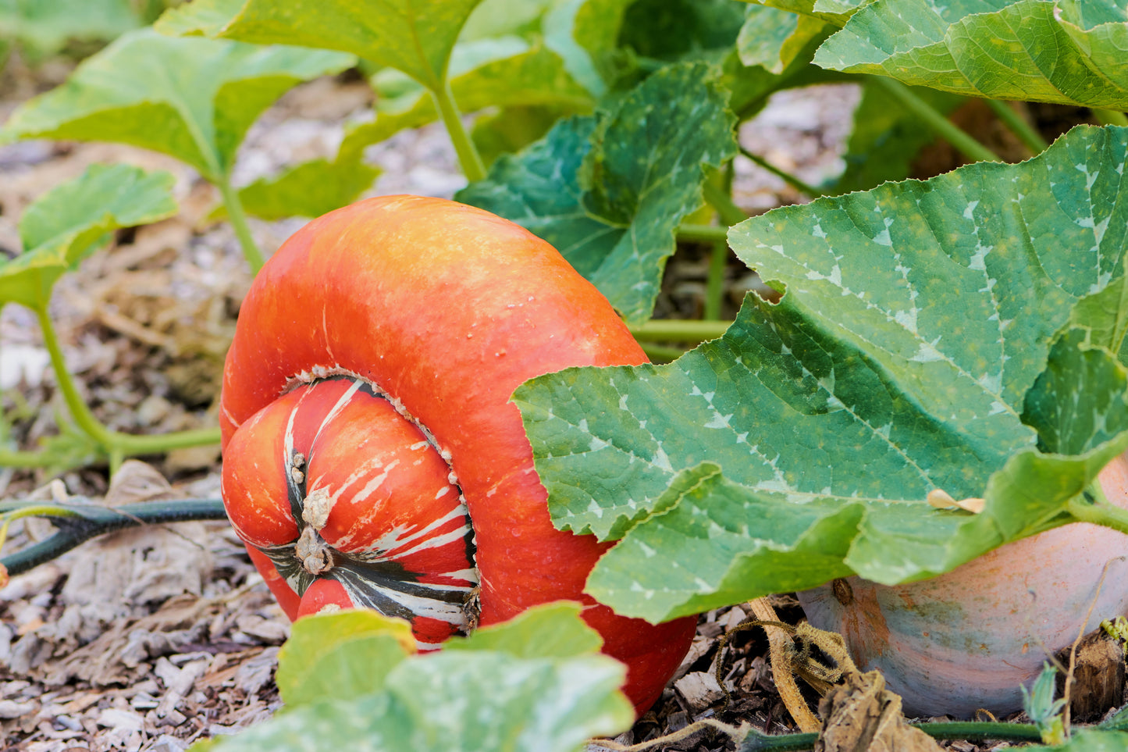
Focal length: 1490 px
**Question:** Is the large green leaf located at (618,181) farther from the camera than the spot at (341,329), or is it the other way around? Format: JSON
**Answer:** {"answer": "large green leaf located at (618,181)"}

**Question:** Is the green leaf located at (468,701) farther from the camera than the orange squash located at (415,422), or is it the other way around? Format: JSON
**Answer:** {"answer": "orange squash"}

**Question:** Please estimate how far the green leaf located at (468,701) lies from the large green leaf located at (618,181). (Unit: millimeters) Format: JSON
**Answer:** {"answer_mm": 415}

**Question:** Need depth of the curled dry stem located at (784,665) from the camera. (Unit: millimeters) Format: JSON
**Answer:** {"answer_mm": 679}

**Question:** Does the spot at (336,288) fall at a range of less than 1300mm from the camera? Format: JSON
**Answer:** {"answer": true}

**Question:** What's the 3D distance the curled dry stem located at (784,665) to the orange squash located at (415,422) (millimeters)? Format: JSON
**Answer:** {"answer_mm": 201}

